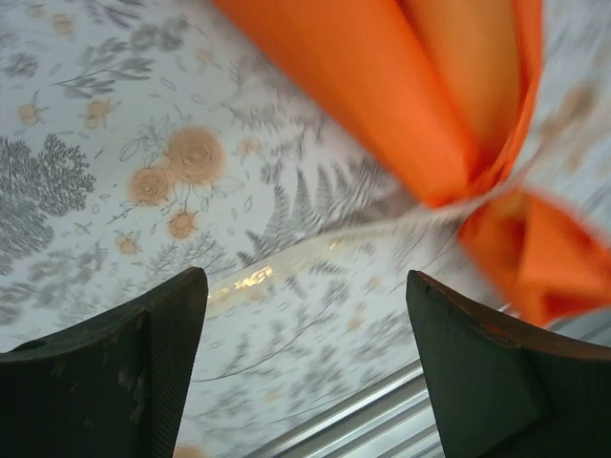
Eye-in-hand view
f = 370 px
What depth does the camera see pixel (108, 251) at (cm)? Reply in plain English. The camera is separated from pixel (108, 251) by 29.3 cm.
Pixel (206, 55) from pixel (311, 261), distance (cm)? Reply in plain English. distance from pixel (206, 55) to pixel (311, 261) is roughly 18.7 cm
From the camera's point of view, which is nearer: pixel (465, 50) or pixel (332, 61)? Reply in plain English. Between pixel (332, 61) and pixel (465, 50), the nearer to the camera turns out to be pixel (332, 61).
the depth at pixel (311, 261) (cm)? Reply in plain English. Pixel (311, 261) lies at roughly 32.5 cm from the camera.
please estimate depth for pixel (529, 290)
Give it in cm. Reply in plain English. The distance from the camera to pixel (529, 290) comes out to 27.8 cm.
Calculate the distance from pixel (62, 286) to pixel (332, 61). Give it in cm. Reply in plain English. Between pixel (62, 286) and pixel (332, 61), the distance is 26.3 cm.
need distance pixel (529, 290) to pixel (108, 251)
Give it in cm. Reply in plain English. Pixel (108, 251) lies at a distance from pixel (529, 290) of about 32.5 cm.
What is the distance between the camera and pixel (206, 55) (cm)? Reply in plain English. Measured from the camera, pixel (206, 55) is 29.1 cm away.
